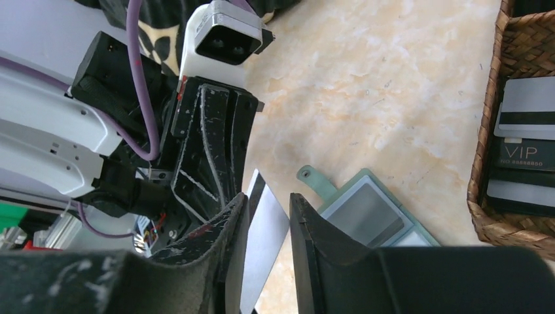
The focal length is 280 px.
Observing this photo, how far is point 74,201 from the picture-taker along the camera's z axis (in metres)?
0.739

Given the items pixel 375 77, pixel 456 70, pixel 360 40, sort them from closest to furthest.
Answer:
pixel 456 70
pixel 375 77
pixel 360 40

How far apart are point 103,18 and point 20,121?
1.396 feet

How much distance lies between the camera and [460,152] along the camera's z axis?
0.263m

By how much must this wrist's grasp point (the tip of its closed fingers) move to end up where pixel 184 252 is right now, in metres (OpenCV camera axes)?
(-0.020, 0.004, -0.076)

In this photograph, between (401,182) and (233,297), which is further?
(401,182)

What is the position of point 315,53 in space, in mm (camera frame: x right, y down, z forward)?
(57, -160, 431)

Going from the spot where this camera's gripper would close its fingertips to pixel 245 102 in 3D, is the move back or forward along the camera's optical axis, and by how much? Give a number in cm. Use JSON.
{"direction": "forward", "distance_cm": 8.5}

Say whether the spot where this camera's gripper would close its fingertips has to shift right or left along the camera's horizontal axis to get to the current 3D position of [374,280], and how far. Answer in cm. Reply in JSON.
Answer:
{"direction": "right", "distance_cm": 1.7}

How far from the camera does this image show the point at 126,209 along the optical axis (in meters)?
0.455

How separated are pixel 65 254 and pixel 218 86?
0.205 meters

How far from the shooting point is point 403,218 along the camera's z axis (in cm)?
26.3

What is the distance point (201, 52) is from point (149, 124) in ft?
0.248

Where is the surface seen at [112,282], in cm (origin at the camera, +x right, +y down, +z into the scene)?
(-1.8, 1.4, 3.1)

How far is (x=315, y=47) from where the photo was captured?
43.5cm

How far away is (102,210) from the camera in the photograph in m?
0.437

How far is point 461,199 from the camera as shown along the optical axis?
9.79 inches

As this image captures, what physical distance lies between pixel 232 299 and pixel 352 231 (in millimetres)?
221

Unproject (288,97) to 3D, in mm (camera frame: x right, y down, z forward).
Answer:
(16, -93, 434)

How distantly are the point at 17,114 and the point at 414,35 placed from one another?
436 millimetres

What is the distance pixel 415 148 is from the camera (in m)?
0.289

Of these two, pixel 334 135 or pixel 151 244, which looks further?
pixel 151 244

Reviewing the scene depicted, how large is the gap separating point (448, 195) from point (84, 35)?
720 mm

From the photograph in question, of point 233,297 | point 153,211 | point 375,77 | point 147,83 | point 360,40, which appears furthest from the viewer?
point 153,211

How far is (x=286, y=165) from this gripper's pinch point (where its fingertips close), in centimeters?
24.0

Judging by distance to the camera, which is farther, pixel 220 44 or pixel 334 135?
pixel 334 135

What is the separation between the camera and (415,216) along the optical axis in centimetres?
26.8
